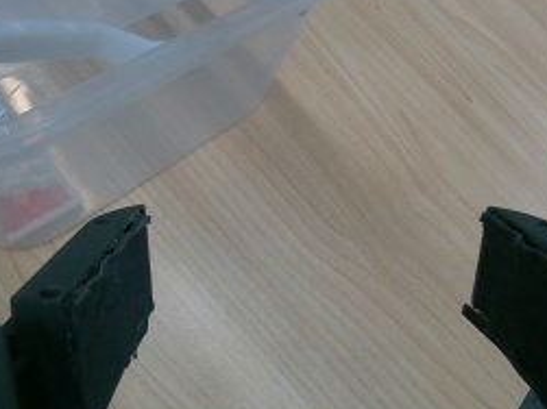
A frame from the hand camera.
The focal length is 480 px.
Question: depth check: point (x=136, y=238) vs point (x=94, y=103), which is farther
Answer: point (x=94, y=103)

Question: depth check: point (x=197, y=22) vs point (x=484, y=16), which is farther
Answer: point (x=484, y=16)

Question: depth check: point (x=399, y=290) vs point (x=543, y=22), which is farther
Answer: point (x=543, y=22)

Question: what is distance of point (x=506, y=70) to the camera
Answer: 352 mm

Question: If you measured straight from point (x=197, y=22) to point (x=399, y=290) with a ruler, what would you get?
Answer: 197 mm

